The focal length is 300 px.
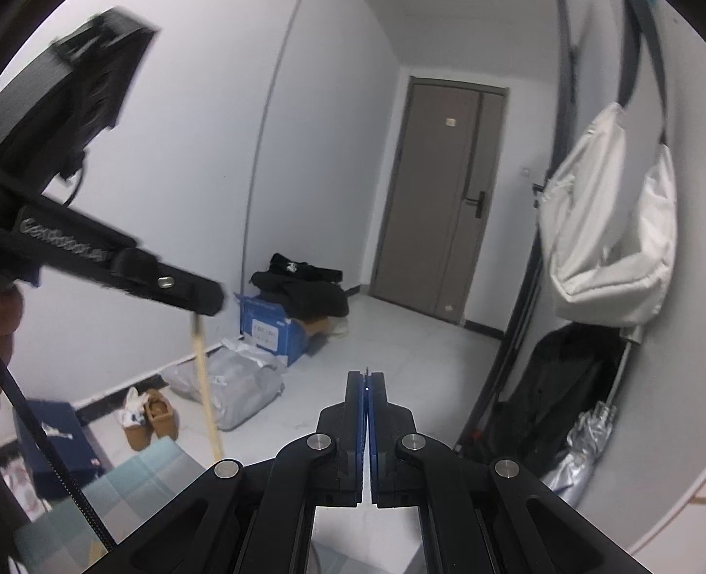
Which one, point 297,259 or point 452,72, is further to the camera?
point 452,72

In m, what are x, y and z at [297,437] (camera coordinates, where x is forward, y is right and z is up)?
(0.968, -0.206, -0.537)

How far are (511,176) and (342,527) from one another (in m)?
2.34

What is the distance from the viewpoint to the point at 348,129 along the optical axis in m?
1.79

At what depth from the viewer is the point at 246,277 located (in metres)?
1.38

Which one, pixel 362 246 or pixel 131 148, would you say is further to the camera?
pixel 362 246

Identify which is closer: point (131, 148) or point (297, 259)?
point (131, 148)

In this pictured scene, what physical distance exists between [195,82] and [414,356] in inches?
69.52

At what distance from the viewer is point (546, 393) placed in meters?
0.30

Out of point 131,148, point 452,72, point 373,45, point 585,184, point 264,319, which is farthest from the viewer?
point 452,72

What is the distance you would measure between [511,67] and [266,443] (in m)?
2.96

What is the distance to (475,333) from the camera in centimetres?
220.9

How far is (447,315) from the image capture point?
2.38 meters

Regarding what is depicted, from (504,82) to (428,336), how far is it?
2.14 m

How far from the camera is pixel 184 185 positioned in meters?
0.94

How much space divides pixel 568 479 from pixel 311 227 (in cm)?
171.8

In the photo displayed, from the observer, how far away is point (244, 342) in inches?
56.13

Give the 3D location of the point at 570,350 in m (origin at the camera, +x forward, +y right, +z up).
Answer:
(0.308, 0.282, -0.080)

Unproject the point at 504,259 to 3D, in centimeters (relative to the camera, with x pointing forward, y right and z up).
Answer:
(207.1, 115.4, 21.9)

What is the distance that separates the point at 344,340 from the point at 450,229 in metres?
1.23

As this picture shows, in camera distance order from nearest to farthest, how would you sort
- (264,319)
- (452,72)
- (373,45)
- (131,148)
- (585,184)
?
1. (585,184)
2. (131,148)
3. (264,319)
4. (373,45)
5. (452,72)

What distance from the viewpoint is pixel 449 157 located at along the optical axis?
2.14 m

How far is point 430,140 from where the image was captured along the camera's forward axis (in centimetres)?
218.2
